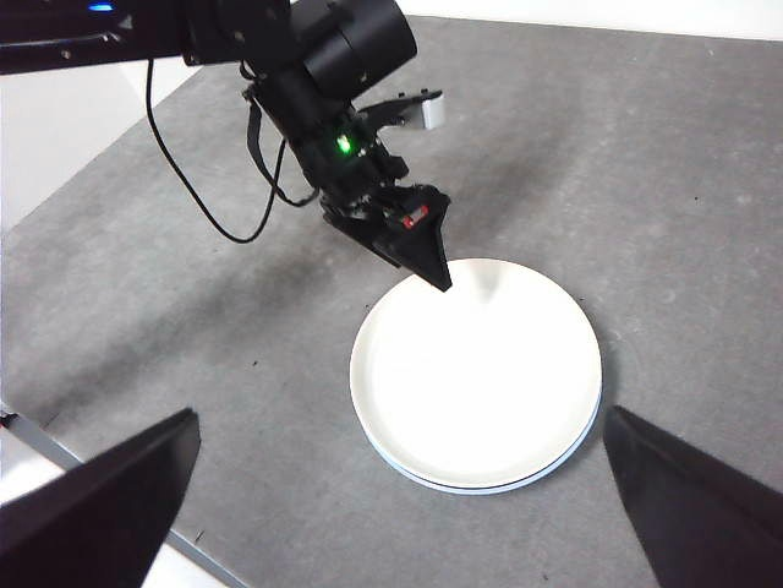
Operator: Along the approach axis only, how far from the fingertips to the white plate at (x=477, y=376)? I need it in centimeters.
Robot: 31.2 centimeters.
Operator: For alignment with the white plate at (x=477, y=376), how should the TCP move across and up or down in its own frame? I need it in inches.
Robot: 2.6 inches right, 6.6 inches down.
